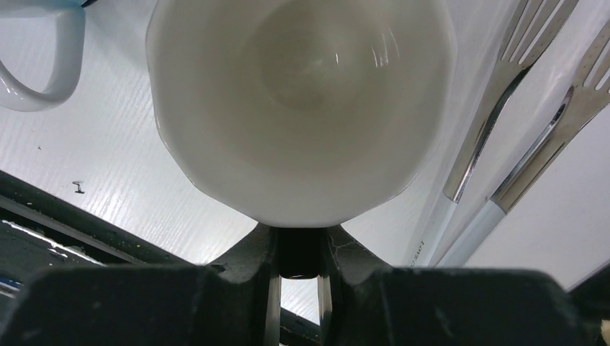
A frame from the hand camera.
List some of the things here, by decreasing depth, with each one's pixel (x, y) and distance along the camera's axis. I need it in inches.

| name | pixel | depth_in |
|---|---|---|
| fork with white handle | [588, 94] | 8.1 |
| fork with white handle | [534, 24] | 7.4 |
| white mug | [69, 15] | 6.3 |

